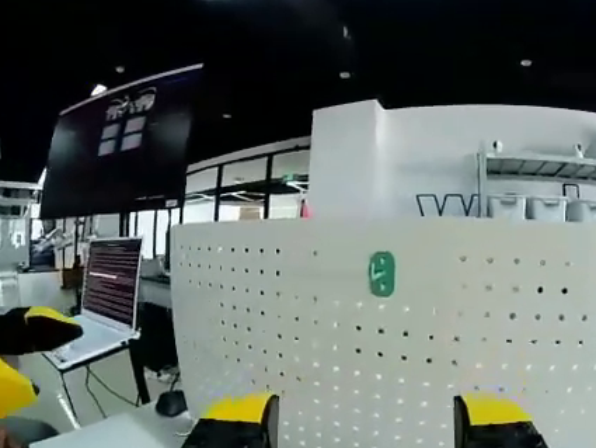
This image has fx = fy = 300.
How far is the point at <400, 146> from where the picture was taken?
Approximately 282 centimetres.
What is the depth value of the open laptop at <108, 313>?
About 68 centimetres from the camera.
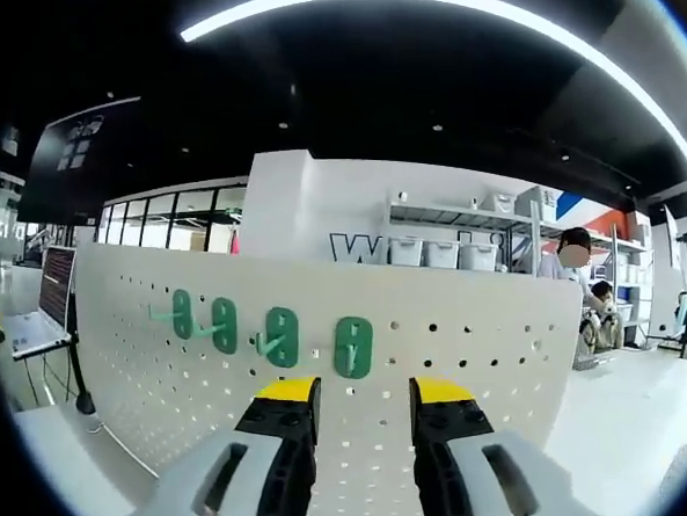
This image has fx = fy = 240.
How far is the white perforated pegboard panel at <474, 361> from where the picture was taken?
Approximately 14 centimetres.
What is the depth value of the metal shelf at <453, 217>?
About 230 centimetres from the camera.
